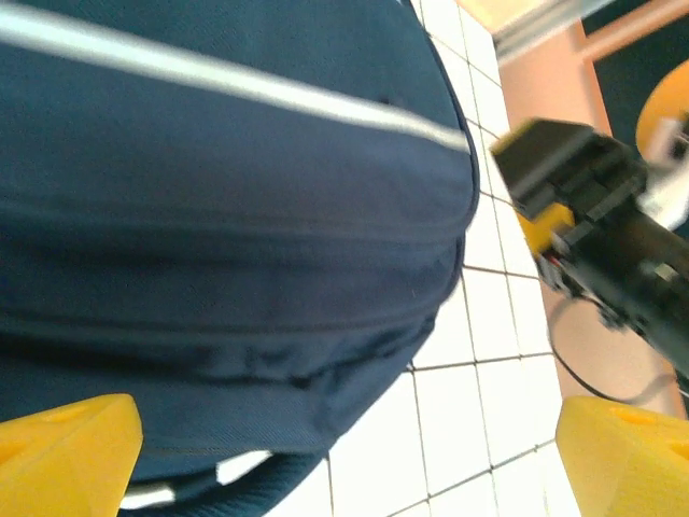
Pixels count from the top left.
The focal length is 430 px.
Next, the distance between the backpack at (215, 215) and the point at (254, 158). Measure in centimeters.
2.5 cm

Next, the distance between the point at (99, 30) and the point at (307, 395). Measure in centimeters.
14.4 cm

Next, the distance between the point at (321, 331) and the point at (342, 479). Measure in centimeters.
17.3 cm

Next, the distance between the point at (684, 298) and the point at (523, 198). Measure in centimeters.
9.6 cm

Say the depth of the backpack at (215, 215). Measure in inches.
5.4 in

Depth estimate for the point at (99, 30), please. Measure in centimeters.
12.6 cm

